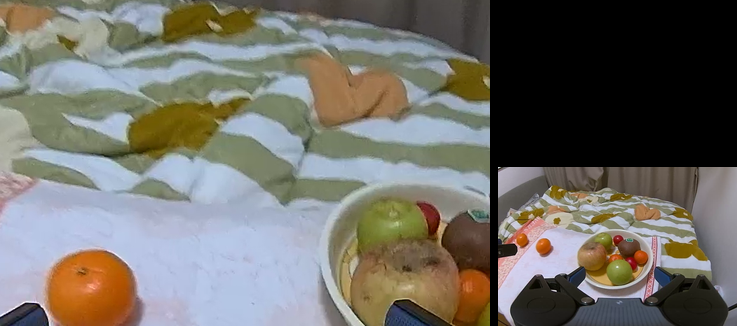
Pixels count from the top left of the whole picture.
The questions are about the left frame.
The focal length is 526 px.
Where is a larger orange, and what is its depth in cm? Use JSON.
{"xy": [91, 293], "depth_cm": 30.8}
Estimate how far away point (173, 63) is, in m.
1.01
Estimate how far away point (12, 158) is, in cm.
77.0
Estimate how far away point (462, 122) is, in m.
0.92
